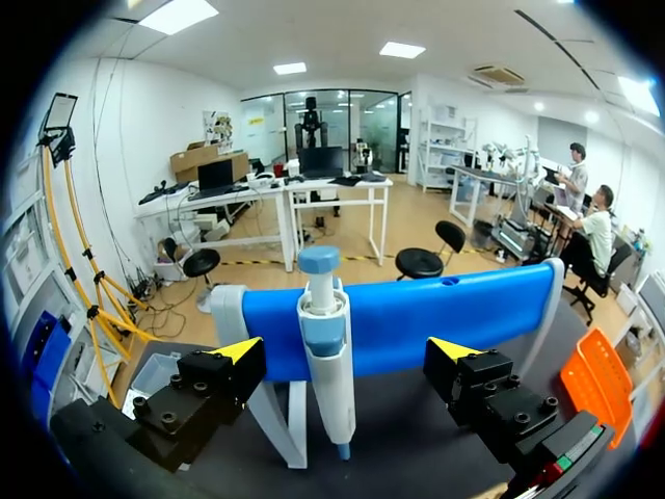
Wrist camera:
Query: Find the blue stand bar and give the pixel.
Result: <457, 306>
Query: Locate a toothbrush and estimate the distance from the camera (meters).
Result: Not found
